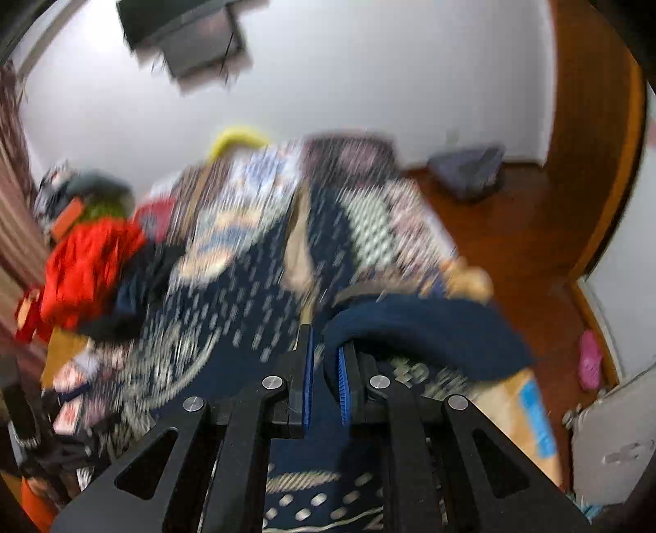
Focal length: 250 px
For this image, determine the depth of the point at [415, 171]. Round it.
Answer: 140 centimetres
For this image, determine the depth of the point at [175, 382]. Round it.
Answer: 28 centimetres
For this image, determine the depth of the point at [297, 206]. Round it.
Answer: 48 centimetres
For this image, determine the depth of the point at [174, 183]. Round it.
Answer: 63 centimetres
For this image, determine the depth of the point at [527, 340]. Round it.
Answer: 66 centimetres
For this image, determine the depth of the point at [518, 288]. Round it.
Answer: 80 centimetres
